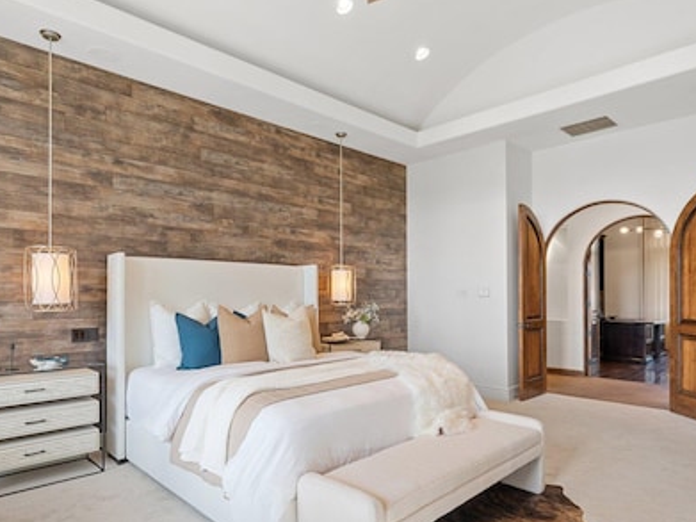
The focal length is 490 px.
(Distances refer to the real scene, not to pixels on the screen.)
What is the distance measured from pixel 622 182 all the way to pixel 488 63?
6.81 ft

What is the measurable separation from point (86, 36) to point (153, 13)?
0.55m

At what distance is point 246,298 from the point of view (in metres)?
4.70

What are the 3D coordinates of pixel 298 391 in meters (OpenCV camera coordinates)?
(-0.29, 0.74, 2.70)

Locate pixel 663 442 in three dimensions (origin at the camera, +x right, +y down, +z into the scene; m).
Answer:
(2.64, 1.54, 4.22)

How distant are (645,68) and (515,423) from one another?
338 centimetres

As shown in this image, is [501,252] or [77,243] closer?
[77,243]

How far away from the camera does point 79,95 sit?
12.6ft

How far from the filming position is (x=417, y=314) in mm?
6809

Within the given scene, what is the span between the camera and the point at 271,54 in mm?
4471

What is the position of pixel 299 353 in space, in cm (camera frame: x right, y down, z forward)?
(-41, 78, 400)

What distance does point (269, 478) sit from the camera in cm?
224

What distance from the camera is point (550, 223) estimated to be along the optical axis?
21.1 feet

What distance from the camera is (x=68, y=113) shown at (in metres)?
3.77

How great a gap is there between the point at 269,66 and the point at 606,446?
14.5ft

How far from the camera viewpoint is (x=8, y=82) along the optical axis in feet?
11.4

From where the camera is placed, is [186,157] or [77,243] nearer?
[77,243]

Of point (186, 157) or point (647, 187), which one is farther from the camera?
point (647, 187)

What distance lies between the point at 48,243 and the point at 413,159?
460cm

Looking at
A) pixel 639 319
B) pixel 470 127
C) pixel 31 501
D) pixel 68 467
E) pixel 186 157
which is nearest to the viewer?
pixel 31 501

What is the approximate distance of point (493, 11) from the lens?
4.70m

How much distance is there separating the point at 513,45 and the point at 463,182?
5.47 ft

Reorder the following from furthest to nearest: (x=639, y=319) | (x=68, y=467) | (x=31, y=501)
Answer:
(x=639, y=319)
(x=68, y=467)
(x=31, y=501)
